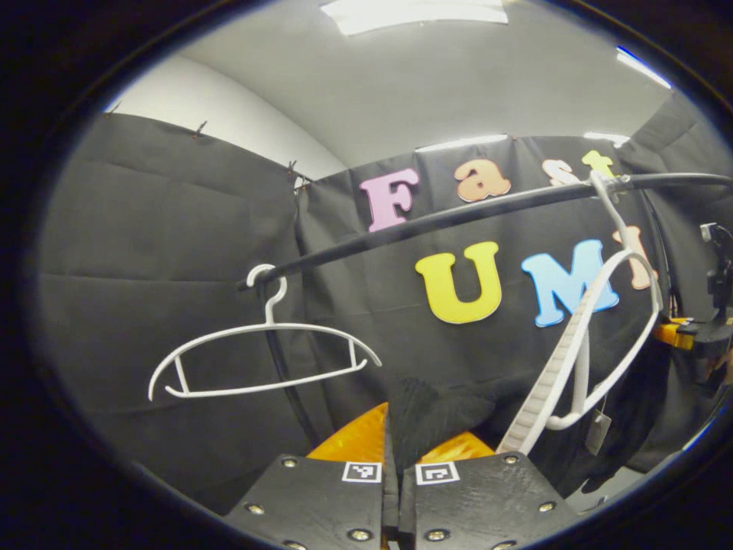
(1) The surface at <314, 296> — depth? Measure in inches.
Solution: Measured from the camera, the surface at <314, 296> is 43 in away.
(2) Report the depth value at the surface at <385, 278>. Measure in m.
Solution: The surface at <385, 278> appears at a camera distance of 1.01 m.
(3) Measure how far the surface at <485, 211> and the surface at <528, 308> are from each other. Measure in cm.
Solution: Straight-line distance, the surface at <485, 211> to the surface at <528, 308>: 75 cm.
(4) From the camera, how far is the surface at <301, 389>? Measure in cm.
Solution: The depth of the surface at <301, 389> is 86 cm.
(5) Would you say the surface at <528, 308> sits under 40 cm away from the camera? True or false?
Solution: False
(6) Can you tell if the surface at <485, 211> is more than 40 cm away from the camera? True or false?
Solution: False
